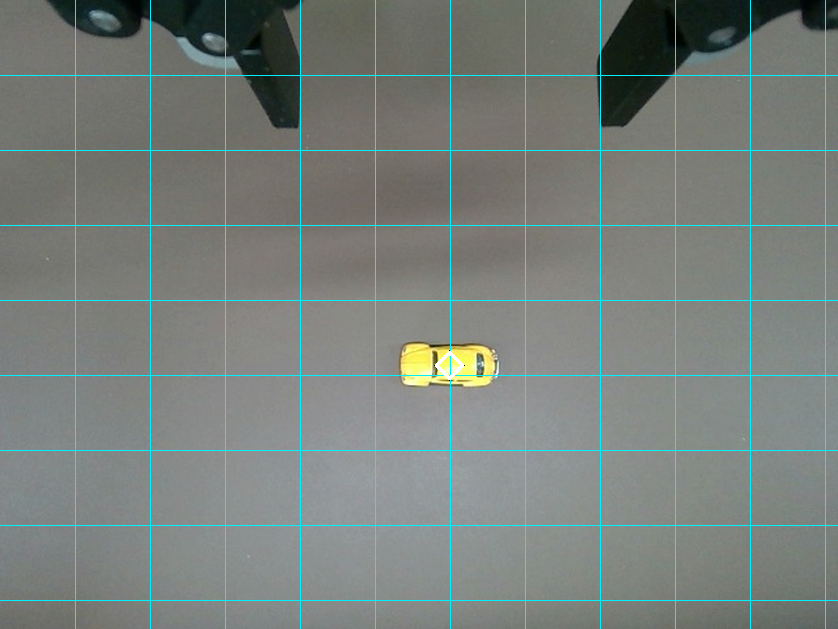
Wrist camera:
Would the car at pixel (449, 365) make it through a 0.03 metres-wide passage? Nope.
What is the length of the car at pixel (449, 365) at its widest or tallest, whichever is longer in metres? 0.110 metres.
